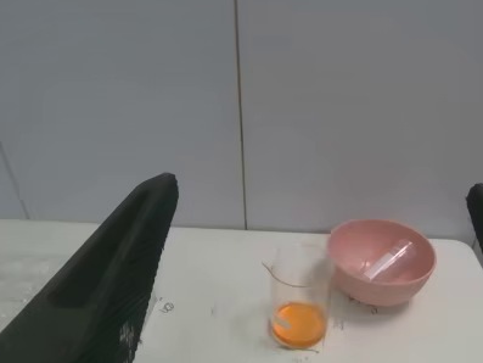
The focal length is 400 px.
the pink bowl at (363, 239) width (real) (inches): 5.6
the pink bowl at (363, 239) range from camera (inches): 23.9
